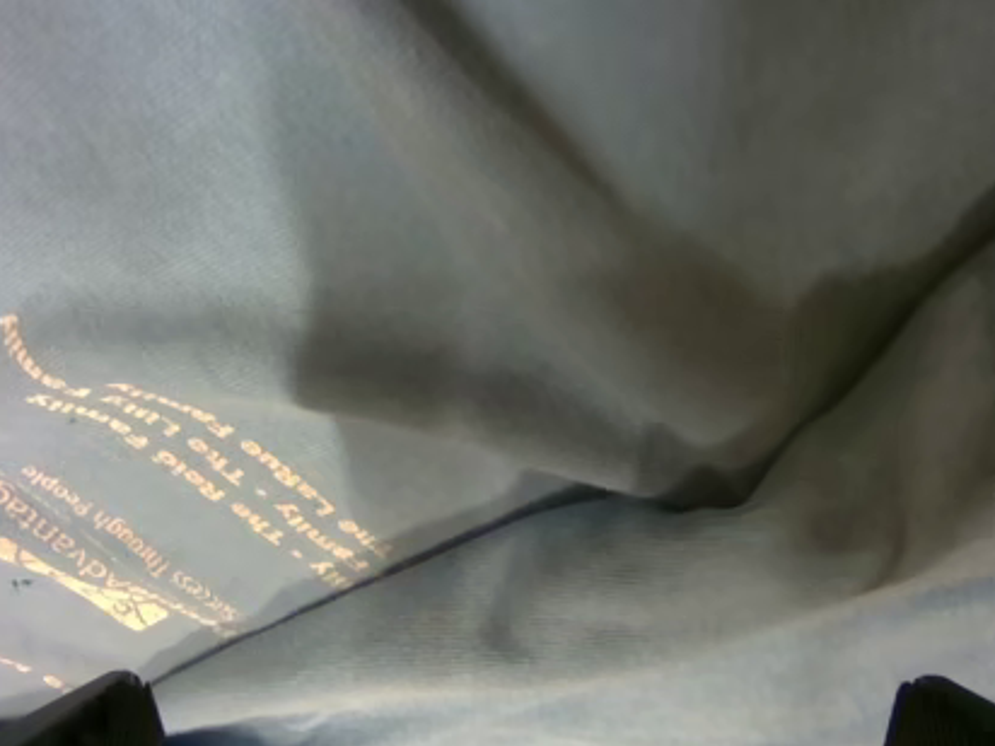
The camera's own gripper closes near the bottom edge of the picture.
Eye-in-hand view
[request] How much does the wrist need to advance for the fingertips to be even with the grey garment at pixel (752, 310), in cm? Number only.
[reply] 3.3
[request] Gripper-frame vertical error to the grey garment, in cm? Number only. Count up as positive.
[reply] +4.1
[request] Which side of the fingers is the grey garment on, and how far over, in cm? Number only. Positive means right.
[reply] +3.1
